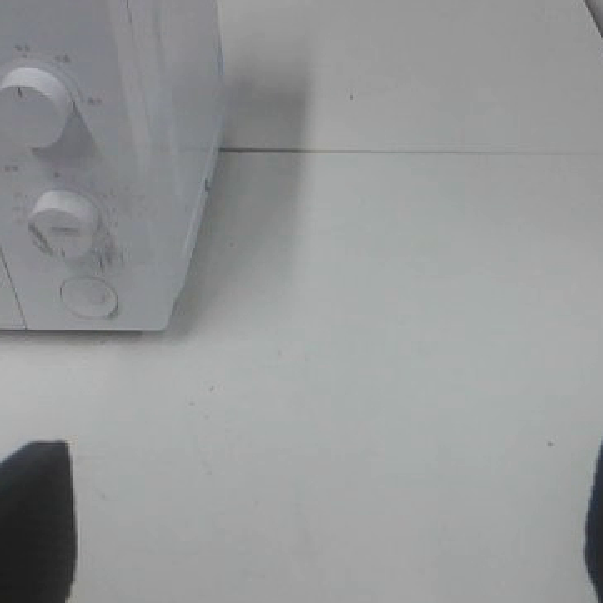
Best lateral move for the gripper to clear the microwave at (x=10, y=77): right.
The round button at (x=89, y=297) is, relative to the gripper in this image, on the left.
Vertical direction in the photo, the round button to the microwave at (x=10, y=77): up.
